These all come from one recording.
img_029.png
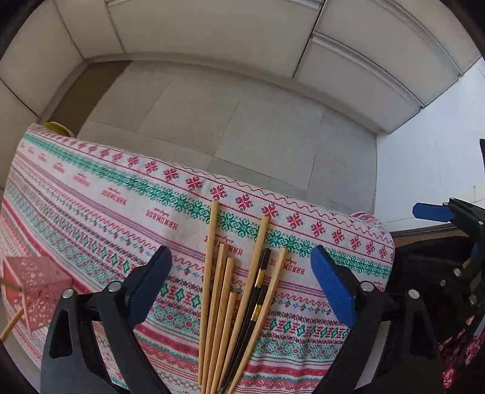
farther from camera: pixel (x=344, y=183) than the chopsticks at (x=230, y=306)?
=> Yes
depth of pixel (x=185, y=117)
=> Roughly 559 millimetres
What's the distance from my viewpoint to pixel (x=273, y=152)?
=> Roughly 556 millimetres
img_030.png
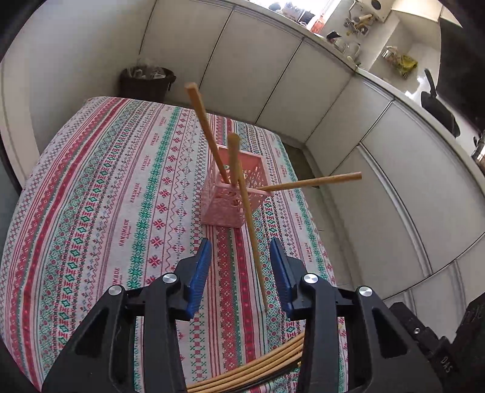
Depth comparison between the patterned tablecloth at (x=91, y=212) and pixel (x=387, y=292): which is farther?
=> Pixel (x=387, y=292)
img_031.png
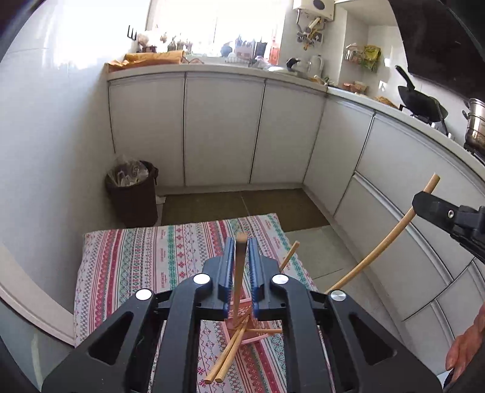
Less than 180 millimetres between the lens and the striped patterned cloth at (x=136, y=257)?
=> No
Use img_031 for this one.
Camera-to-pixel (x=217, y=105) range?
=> Roughly 840 millimetres
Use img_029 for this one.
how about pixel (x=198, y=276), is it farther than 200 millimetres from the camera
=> No
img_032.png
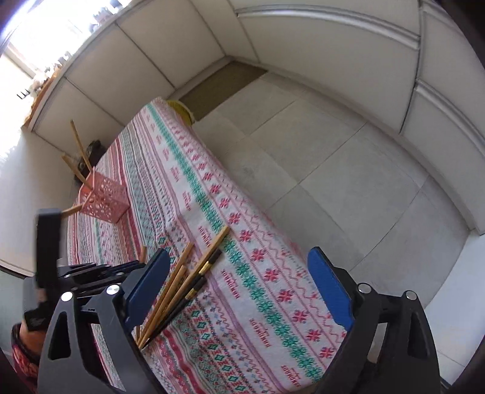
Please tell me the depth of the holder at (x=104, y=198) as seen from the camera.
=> Roughly 302 millimetres
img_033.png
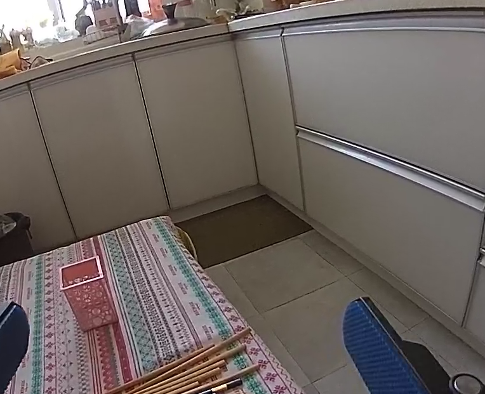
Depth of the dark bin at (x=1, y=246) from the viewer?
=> Roughly 1097 millimetres
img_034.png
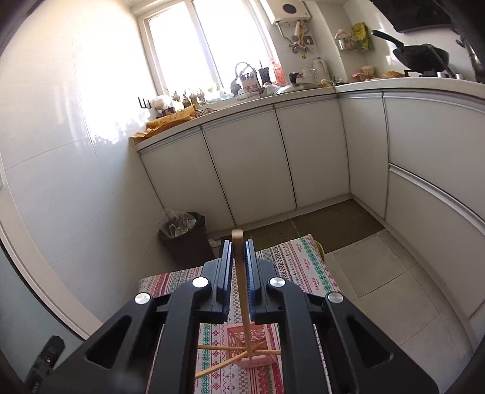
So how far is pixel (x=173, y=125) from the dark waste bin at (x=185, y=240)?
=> Roughly 602 millimetres
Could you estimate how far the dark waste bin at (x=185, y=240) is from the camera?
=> Roughly 893 millimetres
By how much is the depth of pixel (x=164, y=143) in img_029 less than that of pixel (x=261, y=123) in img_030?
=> 596 millimetres
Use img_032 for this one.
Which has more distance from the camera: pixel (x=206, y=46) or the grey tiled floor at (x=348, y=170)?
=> Pixel (x=206, y=46)
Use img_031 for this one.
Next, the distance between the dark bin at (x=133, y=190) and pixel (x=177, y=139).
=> Roughly 353 millimetres
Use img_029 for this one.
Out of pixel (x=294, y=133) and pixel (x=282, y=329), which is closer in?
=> Pixel (x=282, y=329)
